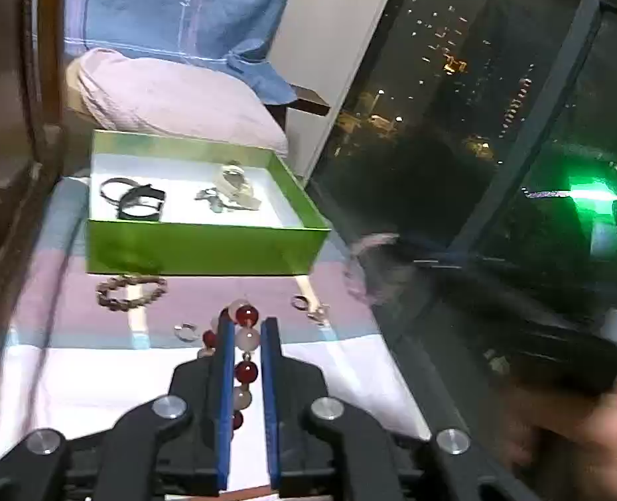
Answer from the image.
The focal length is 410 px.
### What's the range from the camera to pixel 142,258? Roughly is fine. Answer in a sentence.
I'd say 40 cm.

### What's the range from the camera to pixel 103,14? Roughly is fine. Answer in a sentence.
I'd say 87 cm.

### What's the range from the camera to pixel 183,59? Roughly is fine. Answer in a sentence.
I'd say 102 cm.

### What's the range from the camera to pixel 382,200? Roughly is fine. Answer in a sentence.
I'd say 129 cm.

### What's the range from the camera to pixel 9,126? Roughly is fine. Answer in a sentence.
I'd say 25 cm.

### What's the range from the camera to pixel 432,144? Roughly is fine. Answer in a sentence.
I'd say 111 cm.

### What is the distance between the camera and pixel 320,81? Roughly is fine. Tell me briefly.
About 135 cm.

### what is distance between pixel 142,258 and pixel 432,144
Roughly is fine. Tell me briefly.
Roughly 94 cm.

